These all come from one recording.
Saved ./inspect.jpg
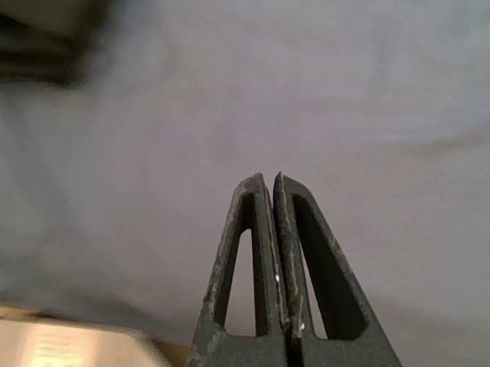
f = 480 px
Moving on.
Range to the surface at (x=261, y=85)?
45.4 cm
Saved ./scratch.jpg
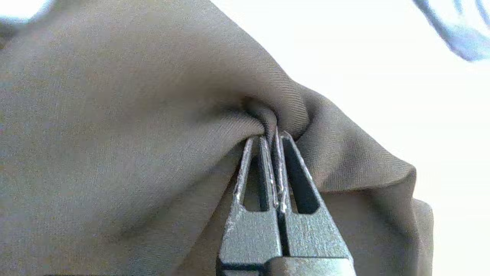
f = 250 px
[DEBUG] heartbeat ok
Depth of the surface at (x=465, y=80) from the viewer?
32.2 cm
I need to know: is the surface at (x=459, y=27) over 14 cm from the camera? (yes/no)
Yes
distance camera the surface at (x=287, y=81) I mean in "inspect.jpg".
45.4 cm
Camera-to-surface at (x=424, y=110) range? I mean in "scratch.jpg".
28.1 cm
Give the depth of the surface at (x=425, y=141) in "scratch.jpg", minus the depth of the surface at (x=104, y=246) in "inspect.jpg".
-16.5 cm
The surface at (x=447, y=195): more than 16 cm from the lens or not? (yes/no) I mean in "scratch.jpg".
Yes
